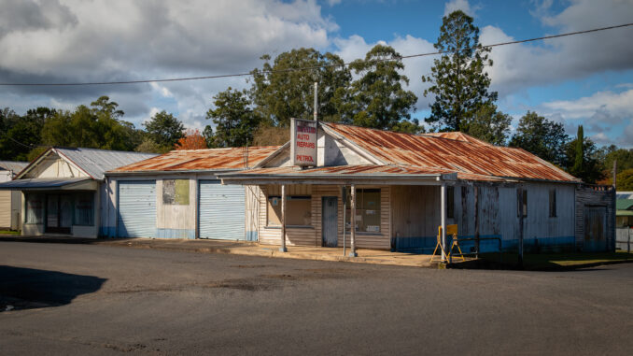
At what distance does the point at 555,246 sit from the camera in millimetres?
29453

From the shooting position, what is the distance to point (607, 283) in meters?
14.1

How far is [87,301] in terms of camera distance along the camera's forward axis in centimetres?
1131

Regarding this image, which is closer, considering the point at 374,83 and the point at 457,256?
the point at 457,256

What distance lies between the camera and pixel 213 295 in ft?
38.2

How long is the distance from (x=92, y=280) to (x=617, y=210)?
4433 cm

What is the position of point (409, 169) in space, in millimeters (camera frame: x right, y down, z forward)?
(3110, -281, 20172)

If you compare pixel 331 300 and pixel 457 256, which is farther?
pixel 457 256

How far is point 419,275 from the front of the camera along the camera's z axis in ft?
50.3

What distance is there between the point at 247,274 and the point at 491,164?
1640 cm

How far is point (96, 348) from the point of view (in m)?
7.45

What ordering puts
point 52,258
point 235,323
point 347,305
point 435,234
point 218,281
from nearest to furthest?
point 235,323 → point 347,305 → point 218,281 → point 52,258 → point 435,234

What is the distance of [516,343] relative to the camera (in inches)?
300

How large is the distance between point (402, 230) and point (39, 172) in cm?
2201

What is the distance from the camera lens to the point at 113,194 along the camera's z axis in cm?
3045

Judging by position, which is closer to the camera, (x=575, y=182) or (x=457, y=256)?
(x=457, y=256)

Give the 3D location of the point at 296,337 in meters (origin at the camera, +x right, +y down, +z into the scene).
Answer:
(-0.27, 2.11, 7.97)

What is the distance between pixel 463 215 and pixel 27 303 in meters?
16.8

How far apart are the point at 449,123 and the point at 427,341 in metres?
52.2

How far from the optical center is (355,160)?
2300 centimetres

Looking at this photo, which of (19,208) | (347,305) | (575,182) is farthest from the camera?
(19,208)

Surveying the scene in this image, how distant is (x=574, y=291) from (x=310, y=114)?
176 feet

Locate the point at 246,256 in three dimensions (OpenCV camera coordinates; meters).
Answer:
(-2.46, 2.74, 21.03)
